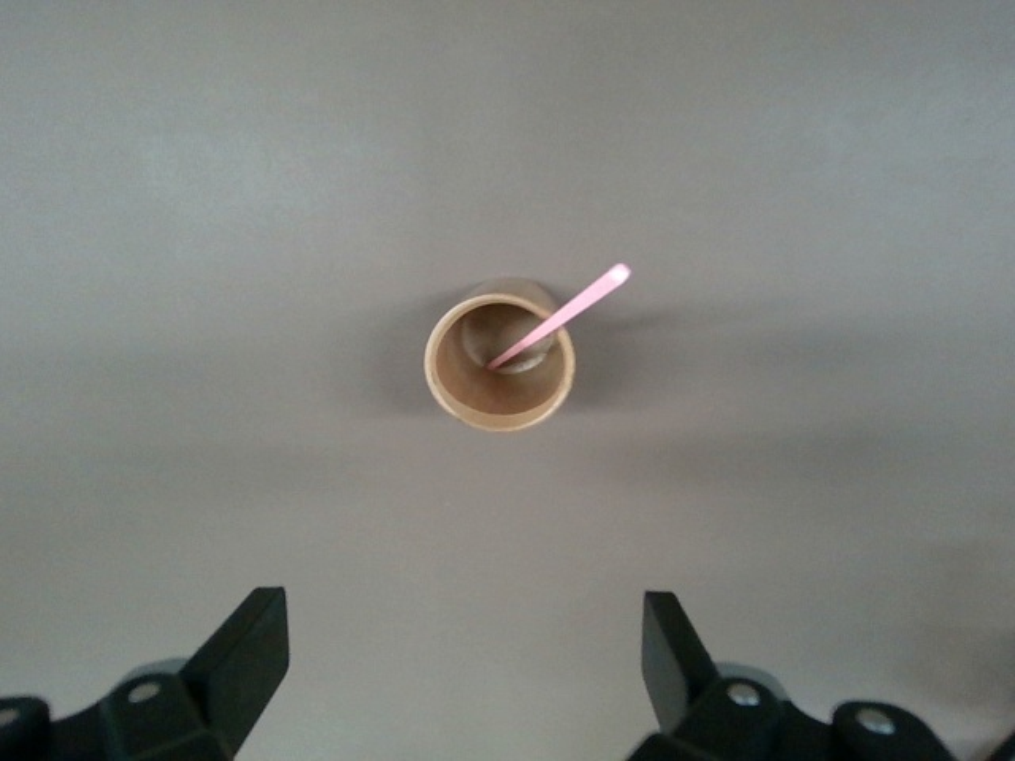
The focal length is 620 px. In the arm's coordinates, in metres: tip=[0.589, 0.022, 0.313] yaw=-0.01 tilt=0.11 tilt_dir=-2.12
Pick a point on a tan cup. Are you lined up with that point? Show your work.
Tan cup: at (513, 397)
Spot straight below the gripper: (511, 405)
Offset right in the image ≈ -0.001 m
Offset up in the image ≈ -0.002 m
Image right, in the arm's axes = (cos(yaw), sin(yaw)) = (cos(-0.01), sin(-0.01)) = (1.000, -0.010)
Image up, in the arm's axes = (-sin(yaw), cos(yaw)) = (0.010, 1.000)
Move = offset right × image right + offset up × image up = -0.001 × (1.000, -0.010) + (-0.002) × (0.010, 1.000) = (-0.001, -0.002) m
Goal = tip + move = (0.589, 0.022) + (-0.001, -0.002) = (0.588, 0.020) m
Length of the move = √((-0.001)² + (-0.002)²) = 0.002 m
Lined up (within 0.02 m)? 0.002 < 0.02, so yes
